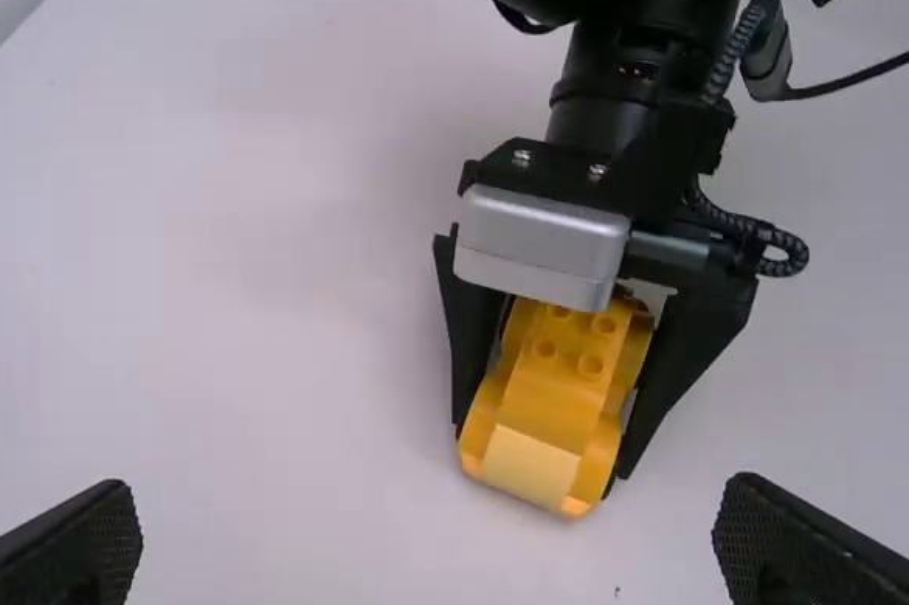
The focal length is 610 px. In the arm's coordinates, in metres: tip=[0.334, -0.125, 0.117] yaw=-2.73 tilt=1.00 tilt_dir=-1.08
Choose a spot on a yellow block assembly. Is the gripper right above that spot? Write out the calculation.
Yellow block assembly: at (566, 388)
Where the gripper would land: (480, 593)
Error right in the picture ~ 0.035 m
Error up in the picture ~ 0.060 m
Picture right, in the arm's axes = (cos(yaw), sin(yaw)) = (cos(-2.73), sin(-2.73)) = (-0.916, -0.400)
Picture up, in the arm's axes = (-sin(yaw), cos(yaw)) = (0.400, -0.916)
Move = error right * picture right + error up * picture up = 0.035 * (-0.916, -0.400) + 0.060 * (0.400, -0.916) = (-0.008, -0.069) m
Target = tip + move = (0.334, -0.125) + (-0.008, -0.069) = (0.326, -0.194) m
Distance to move = sqrt((-0.008)**2 + (-0.069)**2) = 0.069 m
Lined up (within 0.02 m)? 0.069 >= 0.02, so no
